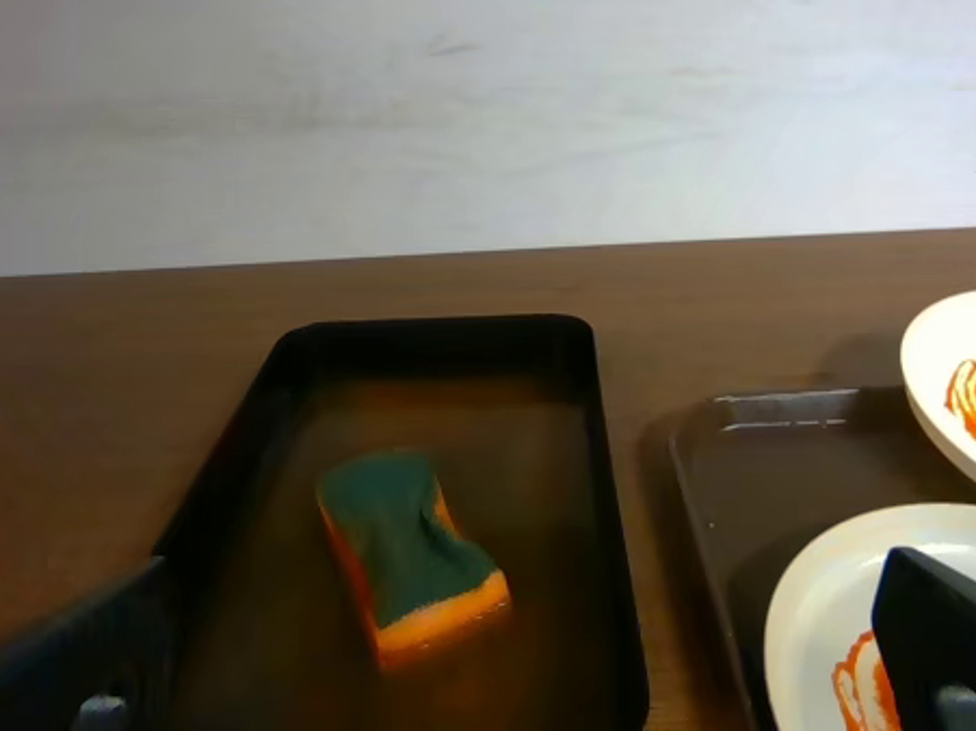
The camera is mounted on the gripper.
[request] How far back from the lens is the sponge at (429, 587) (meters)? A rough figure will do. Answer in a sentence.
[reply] The camera sees the sponge at (429, 587) at a depth of 0.28 meters.
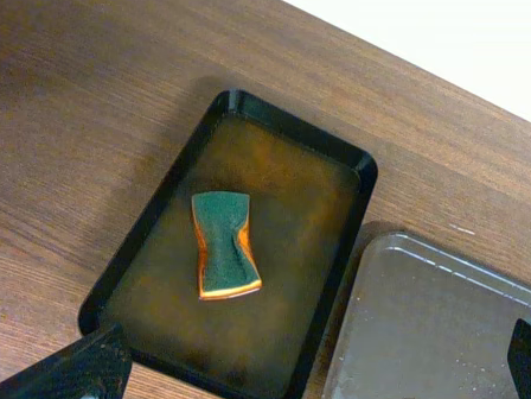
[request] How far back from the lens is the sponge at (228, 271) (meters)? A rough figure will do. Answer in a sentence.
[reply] The camera sees the sponge at (228, 271) at a depth of 0.34 meters.
